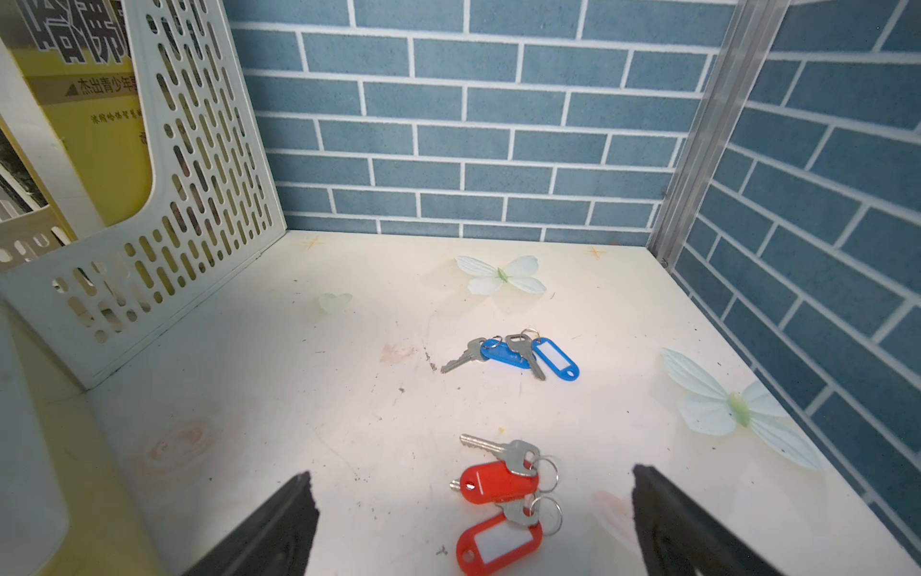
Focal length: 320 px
The blue-tagged key at (545,349) lies roughly 21.4cm from the fingertips.
